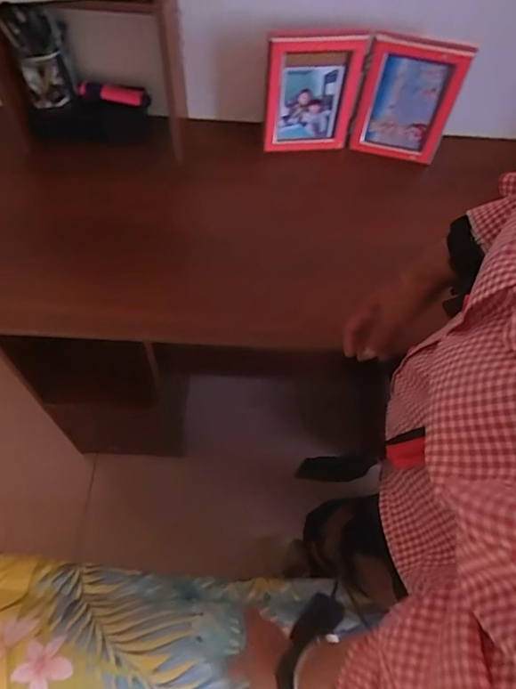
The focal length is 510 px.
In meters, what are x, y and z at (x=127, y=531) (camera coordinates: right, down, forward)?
(-0.346, 0.498, 1.359)

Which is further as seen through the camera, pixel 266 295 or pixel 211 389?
pixel 211 389

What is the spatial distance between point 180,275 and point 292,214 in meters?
0.214

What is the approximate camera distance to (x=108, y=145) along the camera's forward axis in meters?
0.818

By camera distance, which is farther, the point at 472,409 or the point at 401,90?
the point at 401,90

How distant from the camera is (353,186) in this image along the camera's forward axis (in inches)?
33.23

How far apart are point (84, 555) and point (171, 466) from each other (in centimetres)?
33.5

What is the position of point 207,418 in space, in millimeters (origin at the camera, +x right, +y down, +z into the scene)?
(-132, 195, 1343)

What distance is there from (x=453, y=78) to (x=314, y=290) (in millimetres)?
356

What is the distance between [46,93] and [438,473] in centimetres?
79.8

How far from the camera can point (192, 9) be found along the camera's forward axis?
691 mm

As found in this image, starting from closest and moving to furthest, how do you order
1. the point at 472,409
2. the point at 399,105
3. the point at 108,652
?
1. the point at 472,409
2. the point at 108,652
3. the point at 399,105

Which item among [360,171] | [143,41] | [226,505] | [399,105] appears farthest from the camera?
[226,505]

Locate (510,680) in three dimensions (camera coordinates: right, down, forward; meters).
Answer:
(0.104, 0.139, 0.212)

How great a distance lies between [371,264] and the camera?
0.815m

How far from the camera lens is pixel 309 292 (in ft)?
2.618

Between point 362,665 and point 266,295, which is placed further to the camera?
point 266,295

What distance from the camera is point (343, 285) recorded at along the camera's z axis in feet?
2.654

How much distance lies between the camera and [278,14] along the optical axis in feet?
2.444

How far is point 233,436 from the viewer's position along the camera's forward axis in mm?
1333

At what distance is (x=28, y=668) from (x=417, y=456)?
0.537 metres

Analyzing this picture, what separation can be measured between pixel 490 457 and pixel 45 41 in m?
0.839

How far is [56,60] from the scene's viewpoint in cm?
73.9
